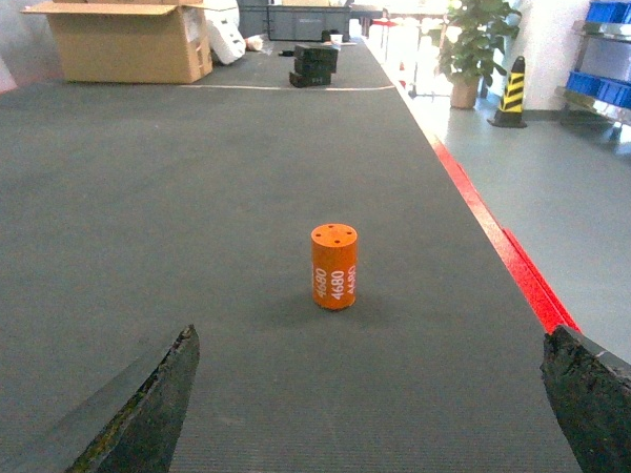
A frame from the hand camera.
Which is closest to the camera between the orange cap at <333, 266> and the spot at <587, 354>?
the spot at <587, 354>

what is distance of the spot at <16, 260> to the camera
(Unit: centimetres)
52.6 cm

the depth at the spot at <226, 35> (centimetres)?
191.3 cm

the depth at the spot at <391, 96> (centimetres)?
135.1 cm

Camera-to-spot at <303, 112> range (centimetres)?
116.4 cm

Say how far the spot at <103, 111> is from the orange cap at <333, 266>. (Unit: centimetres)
103.8 cm

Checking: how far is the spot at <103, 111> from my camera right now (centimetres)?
117.1 cm

